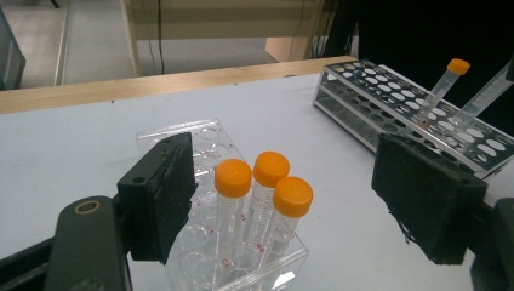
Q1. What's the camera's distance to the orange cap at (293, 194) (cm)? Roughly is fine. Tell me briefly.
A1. The orange cap at (293, 194) appears at a camera distance of 14 cm.

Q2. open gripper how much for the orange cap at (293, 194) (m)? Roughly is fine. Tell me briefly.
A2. A gripper closing on the orange cap at (293, 194) needs an opening of about 0.02 m.

